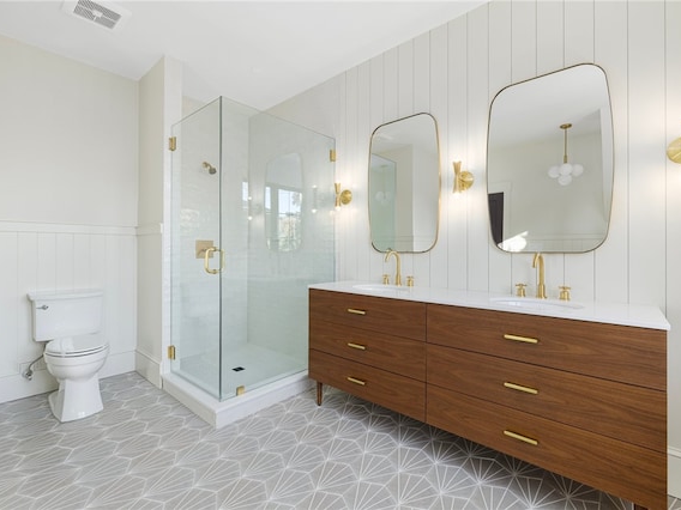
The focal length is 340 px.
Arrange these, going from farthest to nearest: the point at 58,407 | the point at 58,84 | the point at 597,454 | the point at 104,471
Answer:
the point at 58,84, the point at 58,407, the point at 104,471, the point at 597,454

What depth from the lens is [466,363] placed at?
1.56 metres

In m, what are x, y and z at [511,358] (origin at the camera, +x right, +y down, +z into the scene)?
(0.72, 0.44, 1.45)

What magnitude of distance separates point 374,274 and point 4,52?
118 inches

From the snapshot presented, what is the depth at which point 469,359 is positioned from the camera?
1.56 m

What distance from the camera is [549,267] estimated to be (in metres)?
1.81

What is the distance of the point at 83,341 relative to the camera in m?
2.43

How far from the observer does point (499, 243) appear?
6.39ft

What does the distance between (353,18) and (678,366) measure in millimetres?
2509

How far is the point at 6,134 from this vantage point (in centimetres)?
227

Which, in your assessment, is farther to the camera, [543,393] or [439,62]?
[439,62]

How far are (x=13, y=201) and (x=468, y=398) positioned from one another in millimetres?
3136

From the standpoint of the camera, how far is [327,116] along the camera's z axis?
2883 mm

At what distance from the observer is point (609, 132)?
164 centimetres

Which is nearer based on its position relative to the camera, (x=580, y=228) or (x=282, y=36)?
(x=580, y=228)

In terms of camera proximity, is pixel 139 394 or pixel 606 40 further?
pixel 139 394

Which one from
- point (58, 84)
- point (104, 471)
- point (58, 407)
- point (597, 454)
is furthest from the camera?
point (58, 84)

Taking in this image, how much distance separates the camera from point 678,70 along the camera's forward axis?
58.7 inches

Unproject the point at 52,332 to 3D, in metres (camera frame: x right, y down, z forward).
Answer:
(-1.98, 0.53, 2.26)

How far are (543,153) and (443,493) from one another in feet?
5.69

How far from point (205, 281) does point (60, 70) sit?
1.97m

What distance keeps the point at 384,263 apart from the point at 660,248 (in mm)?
1464

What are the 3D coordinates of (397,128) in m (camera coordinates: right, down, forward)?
(0.40, -0.90, 2.40)
